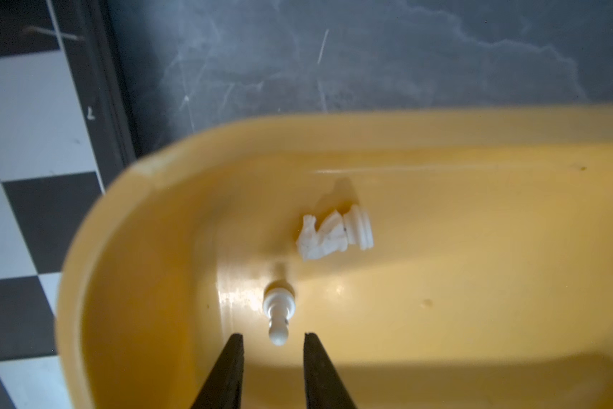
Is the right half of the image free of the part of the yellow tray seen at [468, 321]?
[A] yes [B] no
[B]
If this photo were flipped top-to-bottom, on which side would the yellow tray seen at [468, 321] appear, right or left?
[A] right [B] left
[A]
